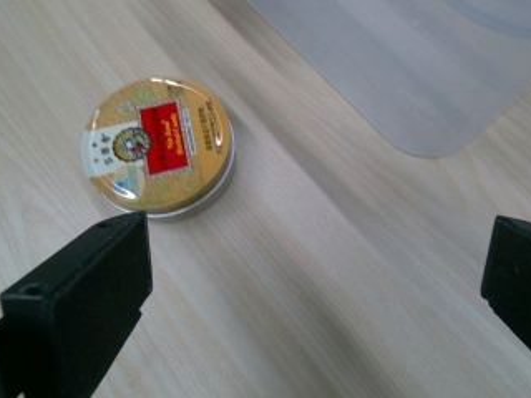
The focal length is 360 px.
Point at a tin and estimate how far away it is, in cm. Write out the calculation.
Pixel: (158, 146)
Edges: (82, 147), (233, 147)
Apparent span = 233 - 82 = 151 px
True span ≈ 7.0 cm
Distance = focal length · true span / apparent span = 360 · 7.0 / 151 = 16.7 cm
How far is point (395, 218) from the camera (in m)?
0.178
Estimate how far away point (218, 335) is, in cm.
16.1
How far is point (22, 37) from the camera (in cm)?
21.5
